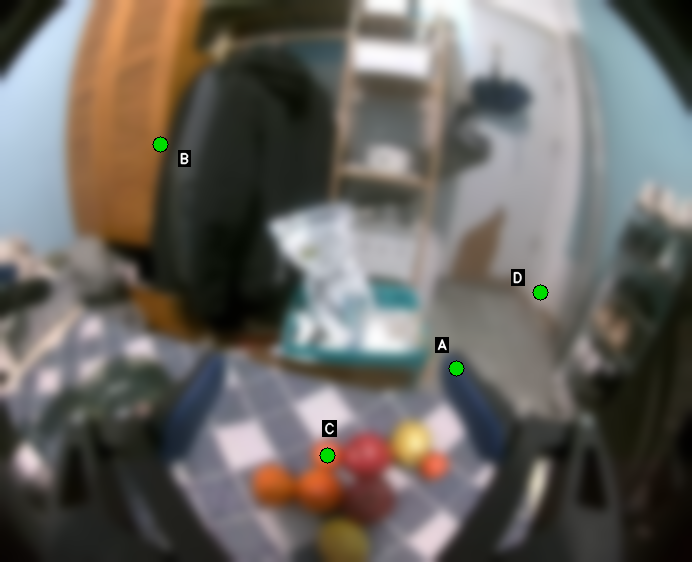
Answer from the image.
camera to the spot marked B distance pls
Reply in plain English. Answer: The distance from the camera to the spot marked B is 601mm.
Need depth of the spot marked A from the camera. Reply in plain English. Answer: The camera is separated from the spot marked A by 94mm.
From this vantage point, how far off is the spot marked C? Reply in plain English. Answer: The camera depth at the spot marked C is 317mm.
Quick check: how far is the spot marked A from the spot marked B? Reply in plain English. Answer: The spot marked B lies at a distance from the spot marked A of about 884mm.
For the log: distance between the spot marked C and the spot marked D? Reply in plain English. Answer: The 3D distance between the spot marked C and the spot marked D comes to 1761mm.
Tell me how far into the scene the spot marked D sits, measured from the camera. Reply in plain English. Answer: The image puts the spot marked D at a depth of 1395mm.
